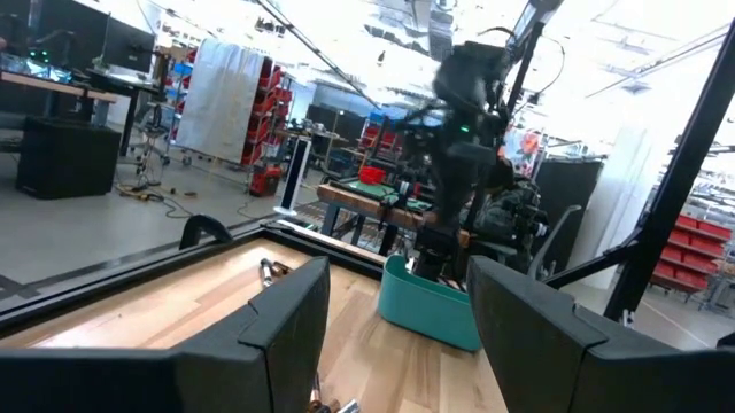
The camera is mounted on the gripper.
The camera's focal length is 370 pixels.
Input: I want to know how far the spot at pixel (408, 373) is from the camera. [m]
Output: Approx. 0.48 m.
Input: I want to know how far the spot at pixel (643, 54) is from the camera. [m]
Output: Approx. 3.99 m.
Input: I want to know how far the spot at pixel (283, 328) is from the camera. [m]
Output: Approx. 0.07 m.
Input: I want to know how far the spot at pixel (380, 326) is from the camera. [m]
Output: Approx. 0.58 m.
Input: I want to know how far the spot at pixel (75, 205) is from the camera. [m]
Output: Approx. 2.88 m.
Input: I want to know how far the spot at pixel (116, 94) is from the camera. [m]
Output: Approx. 3.55 m.
Input: I want to know how far the spot at pixel (311, 24) is from the camera. [m]
Output: Approx. 5.12 m.
Input: Using depth, how far is the spot at pixel (643, 54) from the spot at pixel (311, 24) in m?
Output: Approx. 4.03 m.
